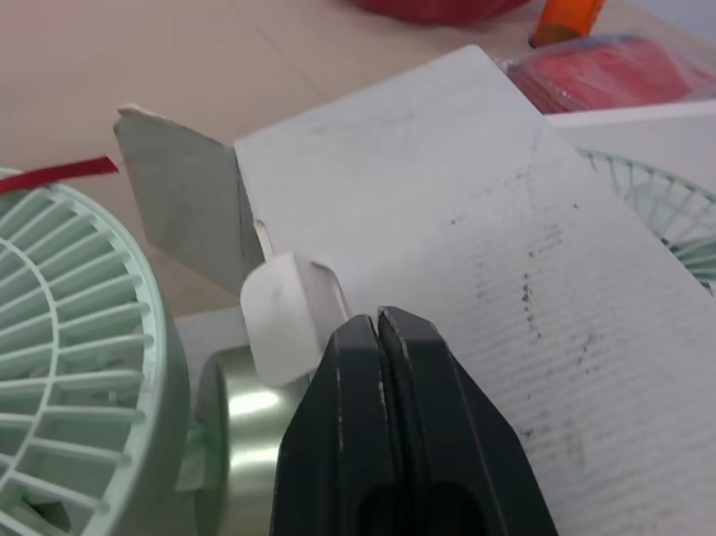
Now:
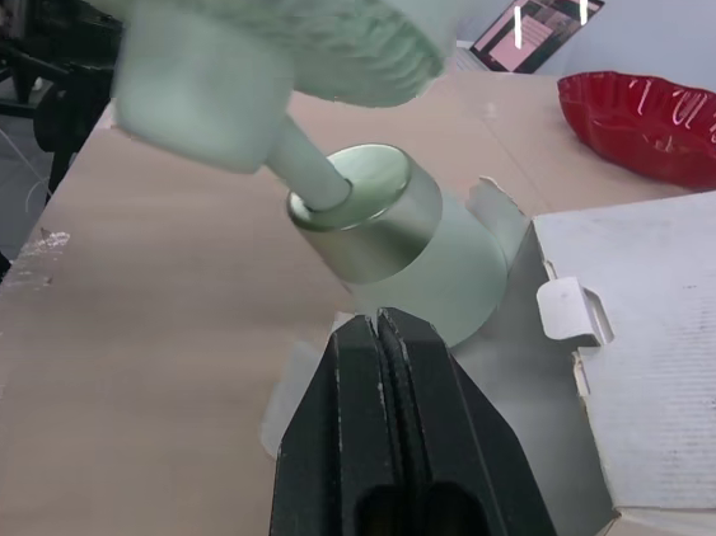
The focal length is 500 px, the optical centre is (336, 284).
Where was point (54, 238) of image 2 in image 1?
out of view
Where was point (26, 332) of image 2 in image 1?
out of view
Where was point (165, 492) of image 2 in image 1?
out of view
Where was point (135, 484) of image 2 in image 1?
out of view
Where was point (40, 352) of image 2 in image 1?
out of view
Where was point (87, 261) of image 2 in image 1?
out of view
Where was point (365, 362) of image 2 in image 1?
on the gripper
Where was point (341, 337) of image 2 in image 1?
on the gripper
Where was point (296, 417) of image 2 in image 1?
on the gripper
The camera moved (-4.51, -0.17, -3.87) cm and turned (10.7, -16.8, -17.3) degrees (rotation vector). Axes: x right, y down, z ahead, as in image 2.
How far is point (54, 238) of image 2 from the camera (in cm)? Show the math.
Same point in image 1: out of view, so can't triangulate
Estimated depth ≈ 27.1 cm
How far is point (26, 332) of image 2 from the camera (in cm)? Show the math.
Same point in image 1: out of view, so can't triangulate
Estimated depth ≈ 21.8 cm
